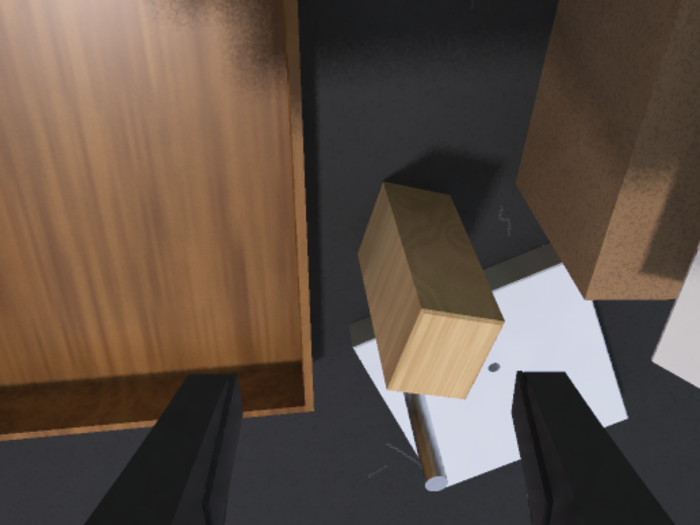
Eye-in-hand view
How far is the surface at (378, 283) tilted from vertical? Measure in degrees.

~0°

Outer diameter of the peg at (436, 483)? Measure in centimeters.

~0.7 cm

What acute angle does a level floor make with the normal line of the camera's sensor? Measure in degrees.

~53°

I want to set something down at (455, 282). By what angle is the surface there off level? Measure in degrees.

~90°

